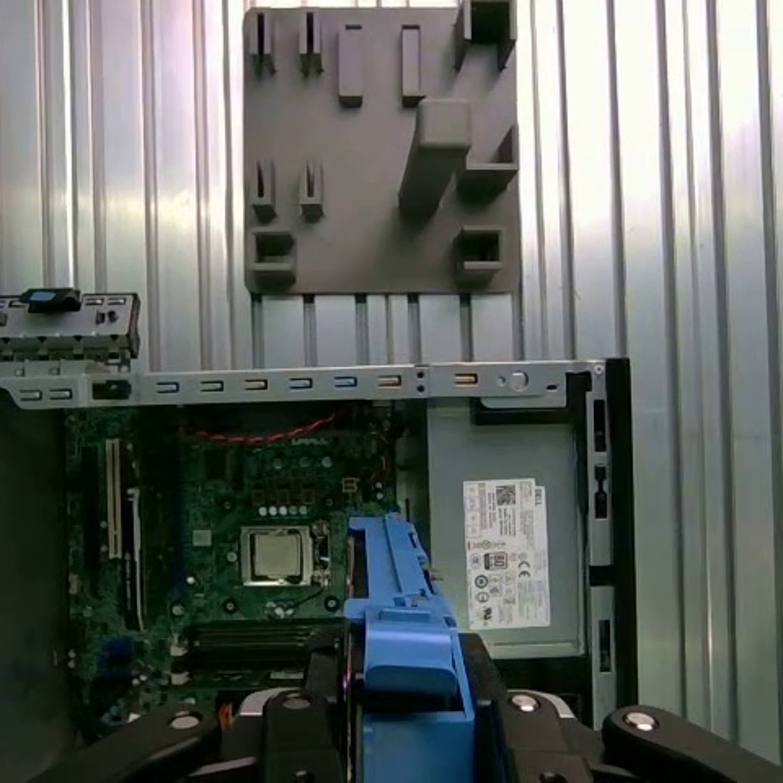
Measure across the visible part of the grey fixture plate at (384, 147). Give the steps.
Physical size ≈ 20.0 cm
Edges: (245, 152), (517, 145)
Apparent size = √((517 − 245)² + (152 − 145)²) = 272 px
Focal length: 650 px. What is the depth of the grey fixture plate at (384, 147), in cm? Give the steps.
Distance = focal length × physical size ÷ apparent size = 650 × 20.0 ÷ 272 = 47.8 cm
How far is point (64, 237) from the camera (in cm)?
49.0
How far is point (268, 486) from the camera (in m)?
0.471
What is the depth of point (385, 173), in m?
0.484
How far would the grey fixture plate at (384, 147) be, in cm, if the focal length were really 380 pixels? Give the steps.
Distance = focal length × physical size ÷ apparent size = 380 × 20.0 ÷ 272 = 27.9 cm
